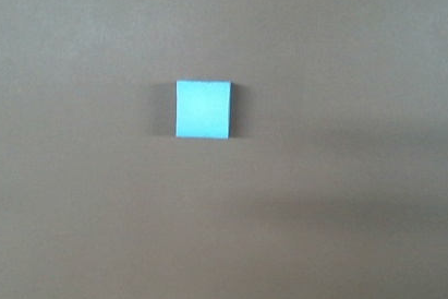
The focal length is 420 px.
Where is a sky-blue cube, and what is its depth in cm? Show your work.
Pixel: (203, 99)
Endpoints: (202, 136), (204, 81)
Apparent size = sqrt((204 - 202)**2 + (136 - 81)**2) = 55 px
Physical size ~ 6.0 cm
Distance from the camera = focal length * physical size / apparent size = 420 * 6.0 / 55 = 45.8 cm
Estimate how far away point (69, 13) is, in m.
0.501
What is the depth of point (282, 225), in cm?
54.3
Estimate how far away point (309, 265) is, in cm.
55.3
